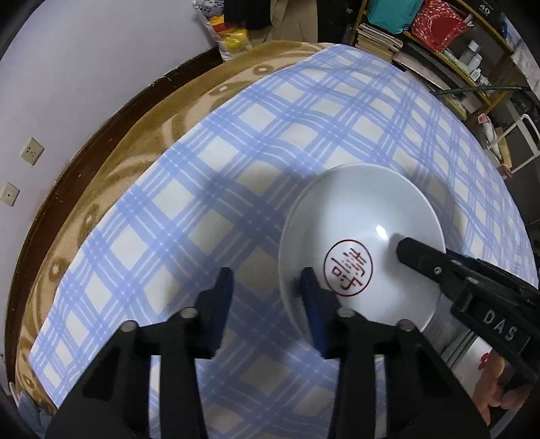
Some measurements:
Operator: Need depth of the spot at column 119, row 316 from the camera.
1. 2.5 centimeters 2. 7.2 centimeters 3. 12.2 centimeters 4. 4.2 centimeters
Robot: 3
Operator: For my depth test, please say which of the spot at column 329, row 293 and the spot at column 239, row 107 is the farther object.
1. the spot at column 329, row 293 2. the spot at column 239, row 107
Robot: 2
Operator: Find the distance between the spot at column 186, row 179 and the camera.
1. 5.4 centimeters 2. 9.5 centimeters 3. 16.8 centimeters 4. 3.0 centimeters
Robot: 3
Operator: Find the distance between the spot at column 366, row 75 and the camera.
1. 14.1 centimeters 2. 22.8 centimeters 3. 8.8 centimeters 4. 36.8 centimeters
Robot: 2
Operator: Range to the spot at column 281, row 259?
1. 16.7 centimeters 2. 9.6 centimeters
Robot: 2
Operator: Estimate how far from the lens the spot at column 191, row 161 is.
1. 7.7 centimeters 2. 11.6 centimeters 3. 17.4 centimeters
Robot: 3
Operator: Estimate the true distance between the spot at column 119, row 316 and the spot at column 281, row 259.
1. 9.4 centimeters 2. 14.1 centimeters
Robot: 2
Operator: Tell me how far it is between the spot at column 239, row 107 and the spot at column 329, row 293.
1. 11.6 centimeters 2. 32.4 centimeters 3. 19.4 centimeters
Robot: 3
